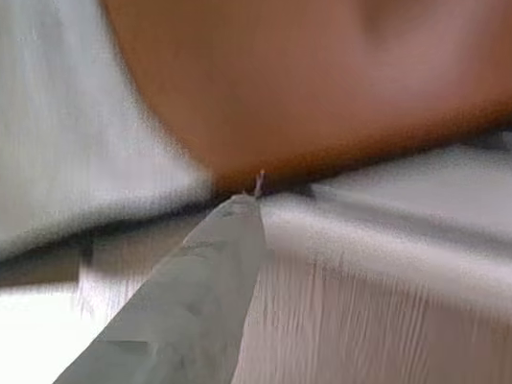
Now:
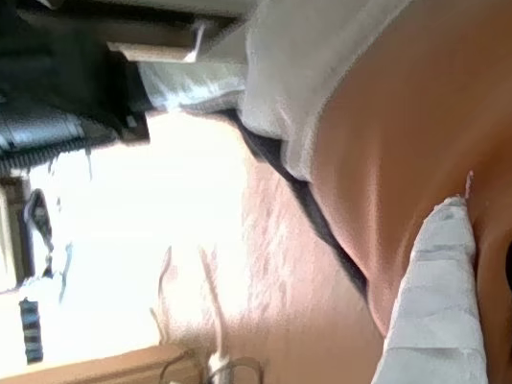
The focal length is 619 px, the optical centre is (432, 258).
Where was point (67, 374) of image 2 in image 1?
out of view
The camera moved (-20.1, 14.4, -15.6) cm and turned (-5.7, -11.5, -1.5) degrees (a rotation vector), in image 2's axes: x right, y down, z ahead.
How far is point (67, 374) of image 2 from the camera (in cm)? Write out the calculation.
In image 1: out of view, so can't triangulate
Depth ≈ 152.7 cm
